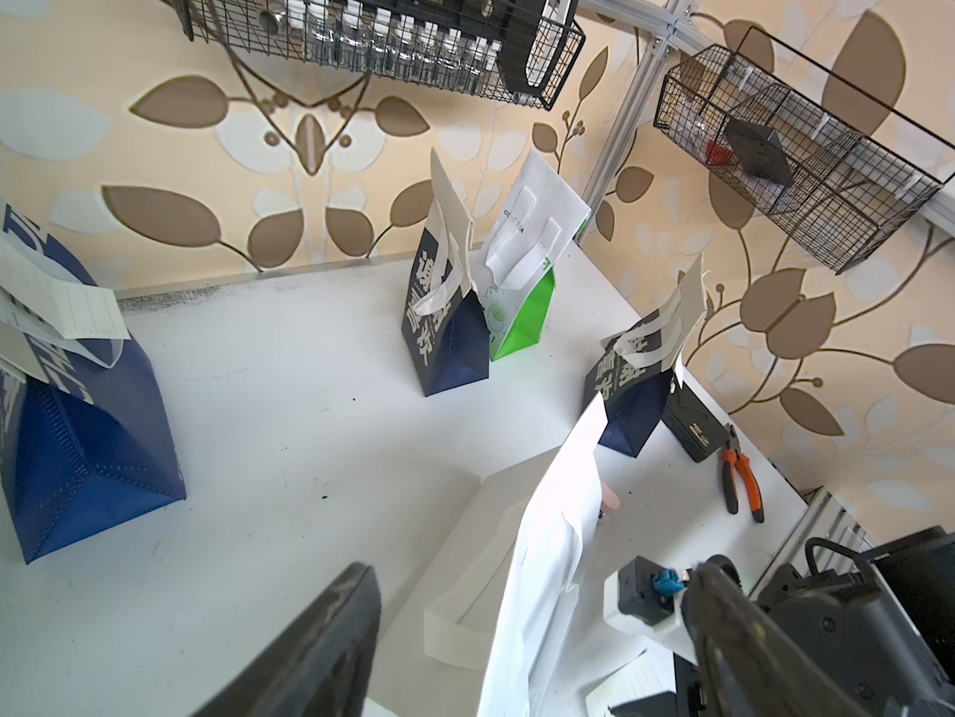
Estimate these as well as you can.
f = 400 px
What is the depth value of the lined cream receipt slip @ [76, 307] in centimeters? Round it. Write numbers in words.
thirty centimetres
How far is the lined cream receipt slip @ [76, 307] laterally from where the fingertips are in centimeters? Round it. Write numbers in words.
left thirty-five centimetres
